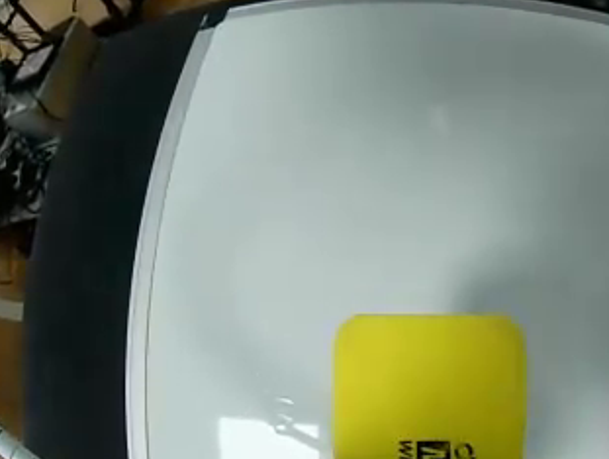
Determine whether the surface at (282, 124) is located at a distance greater than 12 cm from the camera. (Y/N) Y
Depth estimate for the eraser at pixel (427, 450), please. The eraser at pixel (427, 450) sits about 7.9 cm away.
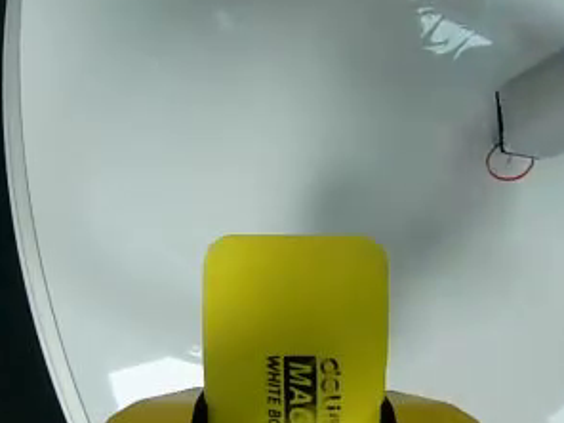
Determine whether the yellow eraser at pixel (294, 414) is located at a distance greater than 20 cm from the camera. (Y/N) N
Depth estimate for the surface at (94, 307), please. The surface at (94, 307) sits about 23.0 cm away.
